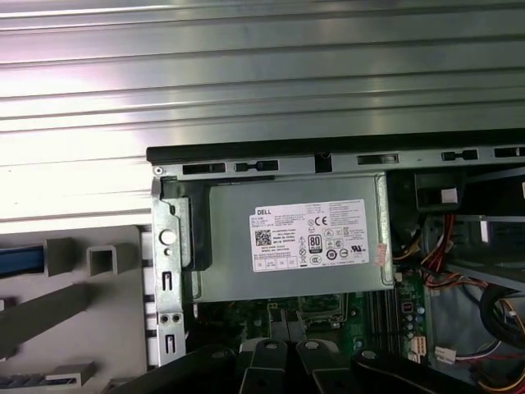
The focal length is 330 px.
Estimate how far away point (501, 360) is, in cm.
36.7
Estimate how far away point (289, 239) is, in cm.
21.5
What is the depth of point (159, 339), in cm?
19.5
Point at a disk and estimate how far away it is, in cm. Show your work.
Position in the image: (16, 261)
Edges: (20, 248), (23, 273)
Span in the image = √((23 − 20)² + (273 − 248)²) = 25 px
Actual span ≈ 2.4 cm
Depth = focal length × actual span ÷ span in the image = 330 × 2.4 ÷ 25 = 31.7 cm
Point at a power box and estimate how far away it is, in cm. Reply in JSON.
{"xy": [287, 283], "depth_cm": 21.4}
